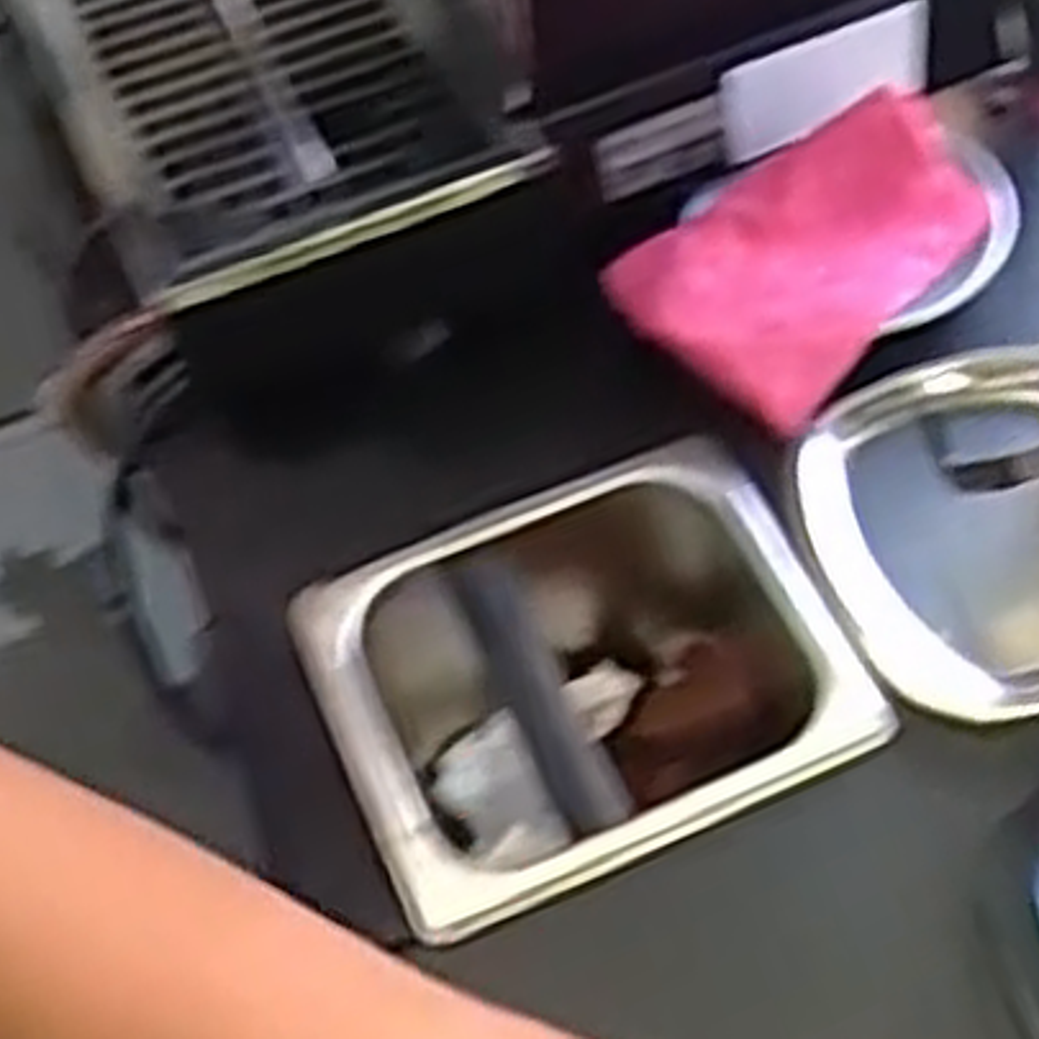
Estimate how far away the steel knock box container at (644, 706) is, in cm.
70.3
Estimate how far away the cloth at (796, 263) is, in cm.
75.1
